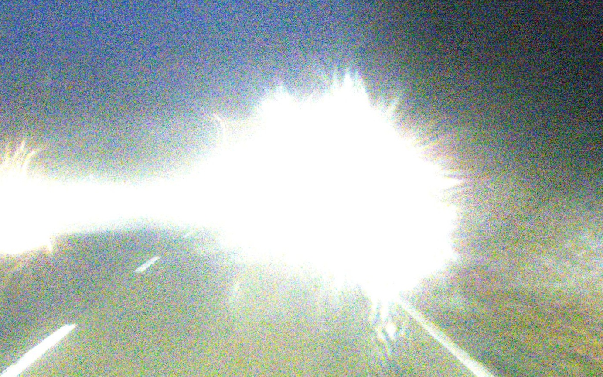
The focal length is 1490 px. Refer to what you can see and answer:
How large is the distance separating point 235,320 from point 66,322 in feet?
5.69

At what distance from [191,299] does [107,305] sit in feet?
4.46

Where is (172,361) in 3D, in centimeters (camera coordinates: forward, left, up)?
(1200, 104, -138)

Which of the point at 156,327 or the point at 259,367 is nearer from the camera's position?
the point at 259,367

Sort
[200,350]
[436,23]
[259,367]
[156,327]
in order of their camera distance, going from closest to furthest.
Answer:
[259,367] < [200,350] < [156,327] < [436,23]

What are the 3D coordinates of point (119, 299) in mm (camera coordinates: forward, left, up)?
(17764, 2173, -1316)

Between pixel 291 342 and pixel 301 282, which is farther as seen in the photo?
pixel 301 282

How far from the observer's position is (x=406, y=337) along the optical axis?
13972 mm

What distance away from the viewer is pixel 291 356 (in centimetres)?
1217

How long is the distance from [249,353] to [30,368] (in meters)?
1.98

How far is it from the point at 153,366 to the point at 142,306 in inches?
192

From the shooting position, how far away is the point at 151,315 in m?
16.1

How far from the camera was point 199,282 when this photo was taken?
814 inches

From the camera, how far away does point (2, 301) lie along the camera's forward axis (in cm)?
1762

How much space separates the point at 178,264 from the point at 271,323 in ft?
32.5

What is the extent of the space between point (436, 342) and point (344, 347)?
0.89 m

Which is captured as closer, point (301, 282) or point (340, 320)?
point (340, 320)

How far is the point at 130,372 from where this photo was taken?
11.3 meters

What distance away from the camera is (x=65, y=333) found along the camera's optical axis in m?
13.8

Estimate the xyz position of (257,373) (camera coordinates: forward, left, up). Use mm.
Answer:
(11378, 337, -1401)

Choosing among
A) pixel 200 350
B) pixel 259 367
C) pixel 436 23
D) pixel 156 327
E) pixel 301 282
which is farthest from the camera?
pixel 436 23

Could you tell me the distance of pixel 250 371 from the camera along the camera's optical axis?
1138 cm

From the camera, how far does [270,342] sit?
13498mm
